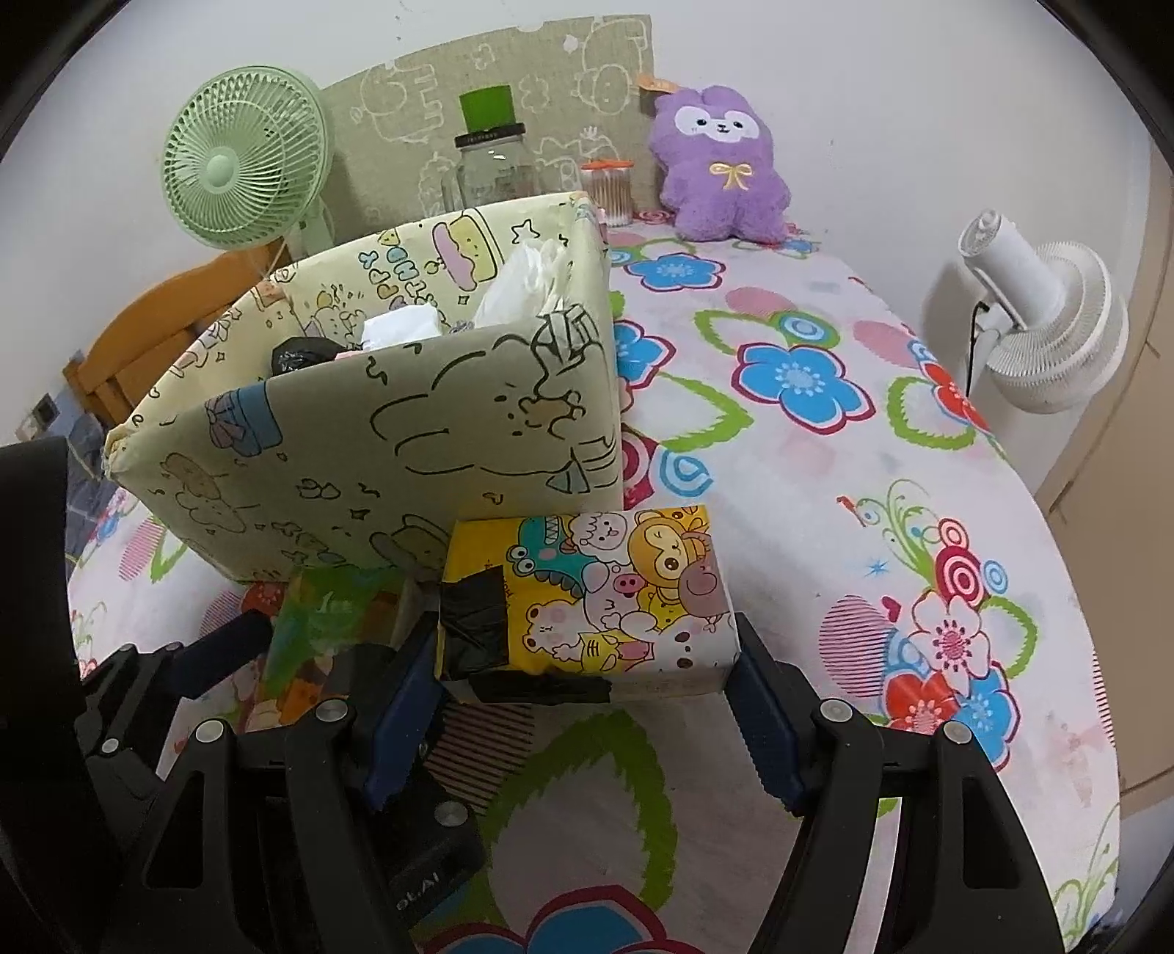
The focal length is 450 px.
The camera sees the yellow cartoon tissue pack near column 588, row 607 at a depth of 10.7 cm.
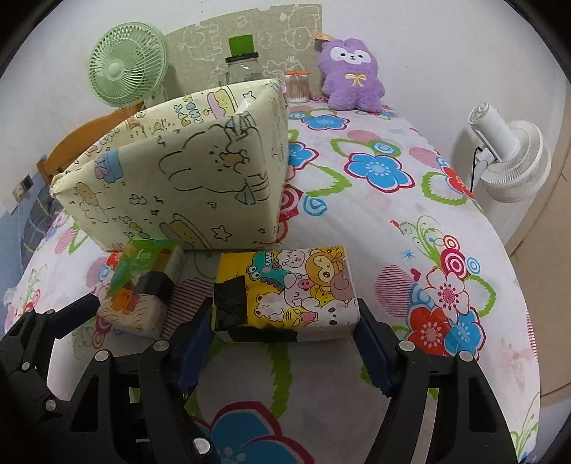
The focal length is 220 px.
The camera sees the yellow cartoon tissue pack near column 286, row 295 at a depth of 10.7 cm.
